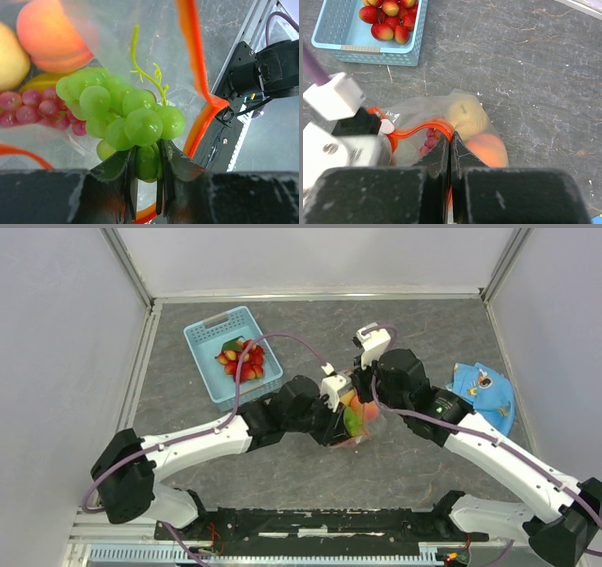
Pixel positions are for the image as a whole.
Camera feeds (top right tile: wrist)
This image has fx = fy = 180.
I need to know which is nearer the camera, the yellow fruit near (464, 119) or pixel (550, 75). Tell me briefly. It looks like the yellow fruit near (464, 119) is nearer.
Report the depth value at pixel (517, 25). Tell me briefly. About 45.5 centimetres from the camera.
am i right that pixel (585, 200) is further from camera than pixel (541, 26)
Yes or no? no
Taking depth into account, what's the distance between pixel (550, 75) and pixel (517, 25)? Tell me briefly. About 15.2 centimetres.
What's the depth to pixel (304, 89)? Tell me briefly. Looks like 42.5 centimetres.
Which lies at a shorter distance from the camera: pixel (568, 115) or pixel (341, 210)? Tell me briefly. Closer: pixel (341, 210)
